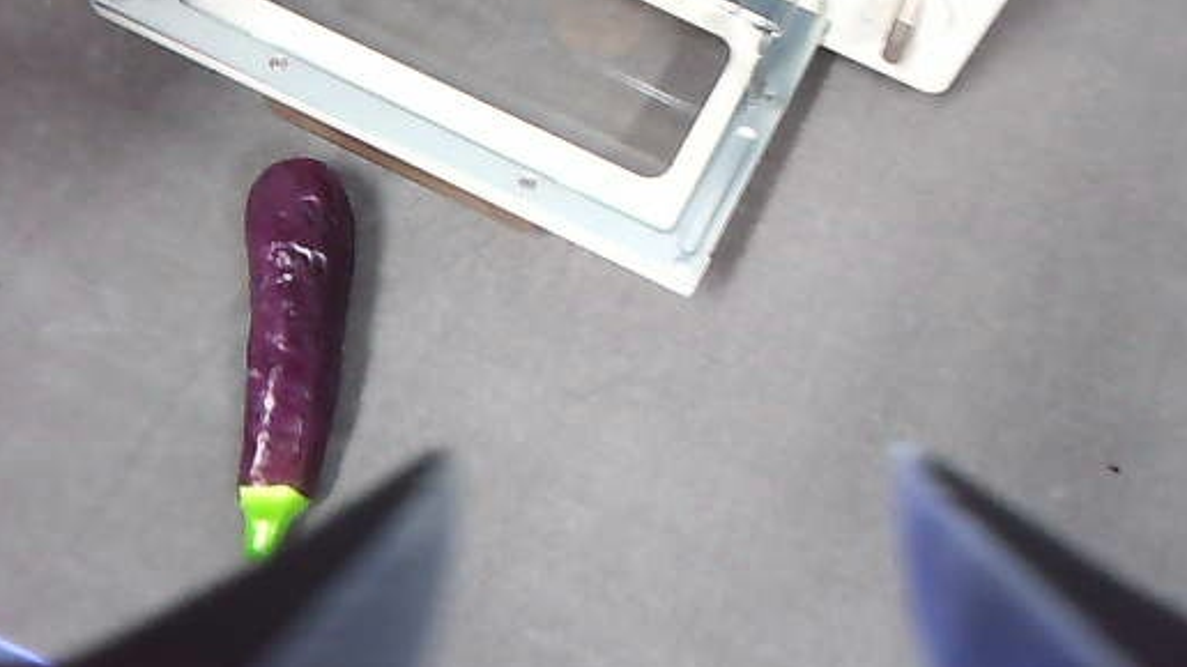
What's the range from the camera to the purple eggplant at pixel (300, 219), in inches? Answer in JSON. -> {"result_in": 17.4}
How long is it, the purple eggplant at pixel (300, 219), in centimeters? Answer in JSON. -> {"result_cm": 15.4}
